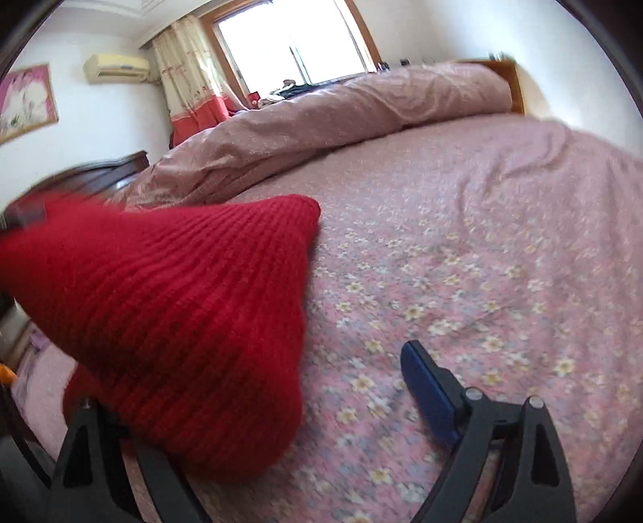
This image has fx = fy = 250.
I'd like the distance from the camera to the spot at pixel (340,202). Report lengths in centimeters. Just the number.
28.1
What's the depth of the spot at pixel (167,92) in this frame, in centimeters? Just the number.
176.9
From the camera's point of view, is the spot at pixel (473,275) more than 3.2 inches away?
yes
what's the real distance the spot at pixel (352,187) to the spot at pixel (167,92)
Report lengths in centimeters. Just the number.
285.5
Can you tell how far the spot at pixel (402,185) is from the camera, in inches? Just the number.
10.4
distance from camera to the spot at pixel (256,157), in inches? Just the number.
19.1
